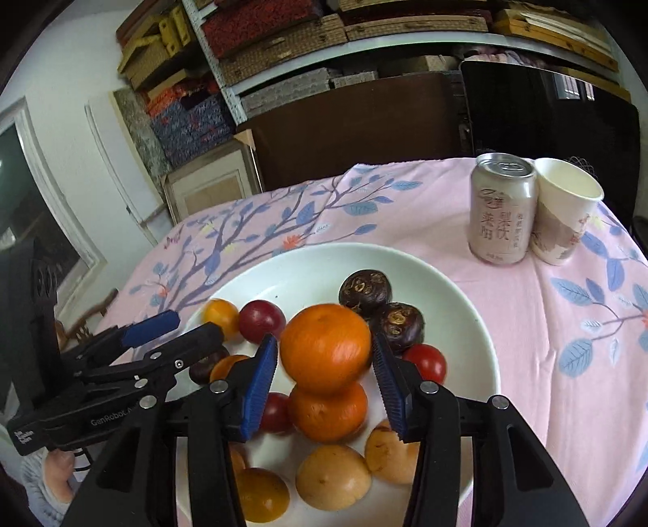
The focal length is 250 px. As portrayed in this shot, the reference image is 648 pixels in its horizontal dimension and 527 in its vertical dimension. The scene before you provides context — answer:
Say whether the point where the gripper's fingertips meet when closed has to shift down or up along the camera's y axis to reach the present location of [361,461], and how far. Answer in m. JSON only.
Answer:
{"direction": "down", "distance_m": 0.057}

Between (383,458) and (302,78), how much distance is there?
3.672 feet

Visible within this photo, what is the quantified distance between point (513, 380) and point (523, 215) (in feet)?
0.42

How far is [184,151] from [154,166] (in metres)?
0.22

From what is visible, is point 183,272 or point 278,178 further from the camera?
point 278,178

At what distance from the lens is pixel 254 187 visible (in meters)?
1.01

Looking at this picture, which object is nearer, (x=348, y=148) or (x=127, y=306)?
(x=127, y=306)

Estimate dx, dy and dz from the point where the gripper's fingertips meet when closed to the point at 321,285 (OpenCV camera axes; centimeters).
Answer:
(-0.5, -2.8, 10.0)

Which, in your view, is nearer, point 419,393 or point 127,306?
point 419,393

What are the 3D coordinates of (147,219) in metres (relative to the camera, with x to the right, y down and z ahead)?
(-1.012, -0.326, 1.126)

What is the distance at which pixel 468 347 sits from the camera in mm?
133

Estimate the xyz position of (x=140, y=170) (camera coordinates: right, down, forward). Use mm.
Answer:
(-1052, -601, 1028)

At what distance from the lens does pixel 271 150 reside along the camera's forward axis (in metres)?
0.96

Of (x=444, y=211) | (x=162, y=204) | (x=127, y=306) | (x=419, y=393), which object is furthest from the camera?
(x=162, y=204)

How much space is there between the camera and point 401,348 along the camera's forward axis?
154 millimetres

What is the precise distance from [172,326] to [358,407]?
0.17 metres

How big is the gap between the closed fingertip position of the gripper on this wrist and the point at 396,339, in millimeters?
52

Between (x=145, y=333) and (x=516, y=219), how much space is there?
322 millimetres

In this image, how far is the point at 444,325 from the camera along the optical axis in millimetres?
156

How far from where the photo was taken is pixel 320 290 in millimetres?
228

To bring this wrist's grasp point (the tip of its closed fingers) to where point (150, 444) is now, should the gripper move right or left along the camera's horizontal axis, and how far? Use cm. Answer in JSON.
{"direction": "left", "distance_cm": 5.0}

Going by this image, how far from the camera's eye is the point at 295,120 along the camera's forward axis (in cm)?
86.0

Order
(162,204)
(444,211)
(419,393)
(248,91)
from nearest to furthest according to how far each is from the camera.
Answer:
(419,393) → (444,211) → (248,91) → (162,204)

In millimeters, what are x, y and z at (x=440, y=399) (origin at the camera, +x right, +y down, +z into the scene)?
(37, 40, 68)

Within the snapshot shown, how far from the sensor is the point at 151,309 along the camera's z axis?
1.059 ft

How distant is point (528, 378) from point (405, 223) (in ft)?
0.68

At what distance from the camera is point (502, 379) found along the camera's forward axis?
0.422 ft
